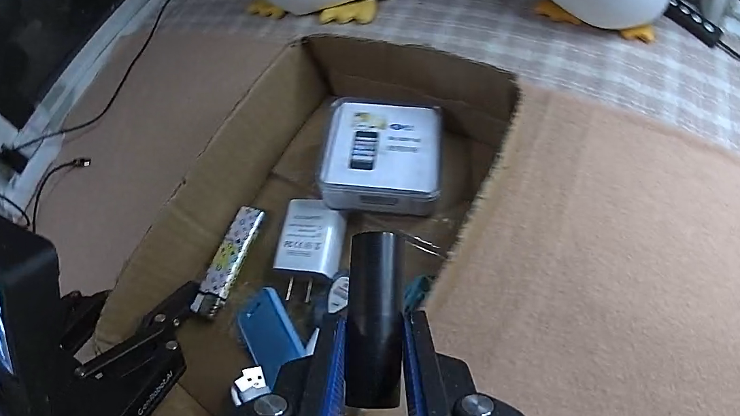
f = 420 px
Q1. Which one's nearer, the white packaged case located at [379, 158] or the cardboard box located at [262, 158]?
A1. the white packaged case

Q2. What is the longest measurement of the black cylinder? Roughly is fine.
A2. 53 mm

Q3. With the gripper opened to 160 mm, will the white packaged case located at [379, 158] fit between the fingers?
A3. yes

Q4. Give your best guess for how wide the black cylinder is. Roughly is fine.
A4. 17 mm

